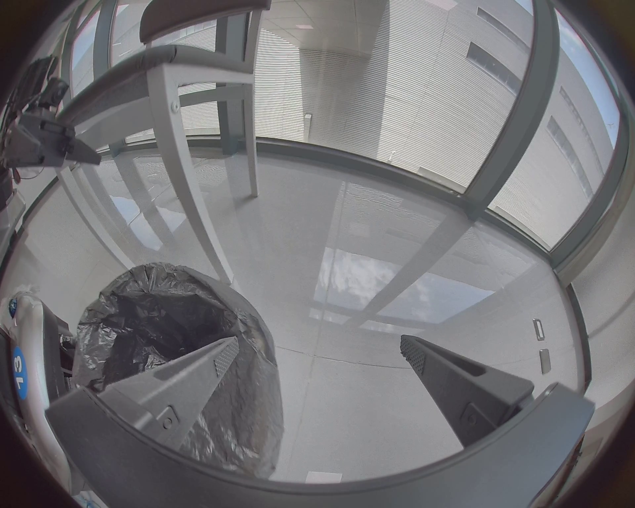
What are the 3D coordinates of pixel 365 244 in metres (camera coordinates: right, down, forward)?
(0.152, -0.030, 0.536)

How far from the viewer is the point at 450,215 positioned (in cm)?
76.6

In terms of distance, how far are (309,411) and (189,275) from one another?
12.63 inches

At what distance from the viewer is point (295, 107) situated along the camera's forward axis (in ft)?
2.360

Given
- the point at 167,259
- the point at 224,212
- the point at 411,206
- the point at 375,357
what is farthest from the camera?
the point at 411,206

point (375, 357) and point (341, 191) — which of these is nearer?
point (375, 357)

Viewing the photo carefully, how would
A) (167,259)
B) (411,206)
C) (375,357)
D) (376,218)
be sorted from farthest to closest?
1. (411,206)
2. (376,218)
3. (167,259)
4. (375,357)

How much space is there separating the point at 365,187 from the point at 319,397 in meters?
0.803

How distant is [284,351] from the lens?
321 mm

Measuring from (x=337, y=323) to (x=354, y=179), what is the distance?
2.244 ft

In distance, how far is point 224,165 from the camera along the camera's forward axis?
0.739 m

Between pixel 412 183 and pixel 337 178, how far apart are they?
425 millimetres

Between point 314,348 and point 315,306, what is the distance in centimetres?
9.5

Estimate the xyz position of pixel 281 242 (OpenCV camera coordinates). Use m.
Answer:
(-0.106, -0.033, 0.493)

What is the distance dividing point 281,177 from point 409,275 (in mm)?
639

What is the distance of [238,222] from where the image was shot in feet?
1.709

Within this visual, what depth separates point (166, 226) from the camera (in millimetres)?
463

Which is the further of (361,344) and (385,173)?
(385,173)

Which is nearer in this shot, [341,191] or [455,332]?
[455,332]

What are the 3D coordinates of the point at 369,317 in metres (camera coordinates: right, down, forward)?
(0.125, 0.152, 0.391)

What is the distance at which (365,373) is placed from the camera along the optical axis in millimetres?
308

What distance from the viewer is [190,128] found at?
82.5cm

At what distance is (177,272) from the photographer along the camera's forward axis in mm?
134
